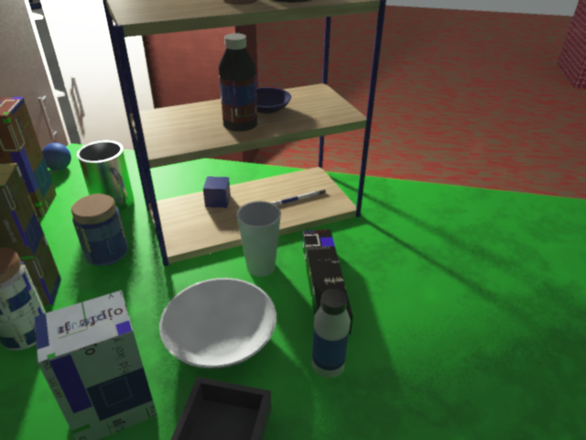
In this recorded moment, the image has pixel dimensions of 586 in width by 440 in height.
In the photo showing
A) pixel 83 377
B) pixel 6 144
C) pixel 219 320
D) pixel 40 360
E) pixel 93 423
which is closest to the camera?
pixel 40 360

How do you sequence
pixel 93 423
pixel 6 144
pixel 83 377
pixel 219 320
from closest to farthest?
pixel 83 377 < pixel 93 423 < pixel 219 320 < pixel 6 144

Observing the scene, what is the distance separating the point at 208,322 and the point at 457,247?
436 millimetres

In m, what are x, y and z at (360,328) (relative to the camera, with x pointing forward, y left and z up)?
(0.680, -0.095, -0.153)

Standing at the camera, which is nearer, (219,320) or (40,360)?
(40,360)

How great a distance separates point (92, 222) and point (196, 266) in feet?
0.557

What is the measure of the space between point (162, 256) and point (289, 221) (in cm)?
22.6

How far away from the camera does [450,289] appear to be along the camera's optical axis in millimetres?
744

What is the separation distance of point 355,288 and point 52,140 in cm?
128.2

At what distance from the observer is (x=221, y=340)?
0.656 metres

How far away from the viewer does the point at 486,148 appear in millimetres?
2449

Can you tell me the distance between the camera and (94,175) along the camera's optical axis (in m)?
0.839

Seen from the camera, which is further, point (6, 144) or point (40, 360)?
point (6, 144)

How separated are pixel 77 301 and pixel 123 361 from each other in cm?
26.4

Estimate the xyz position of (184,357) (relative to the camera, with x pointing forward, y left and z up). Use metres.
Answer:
(0.613, 0.138, -0.174)

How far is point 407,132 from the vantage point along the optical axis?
8.478ft

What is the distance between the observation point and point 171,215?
0.861m

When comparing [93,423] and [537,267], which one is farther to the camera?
[537,267]

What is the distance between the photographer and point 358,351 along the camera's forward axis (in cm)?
64.9

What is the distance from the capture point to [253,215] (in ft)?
2.458

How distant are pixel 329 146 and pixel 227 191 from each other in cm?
163.6

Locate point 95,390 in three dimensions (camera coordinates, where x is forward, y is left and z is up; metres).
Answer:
(0.502, 0.205, -0.178)

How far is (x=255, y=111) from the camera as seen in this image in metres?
0.735
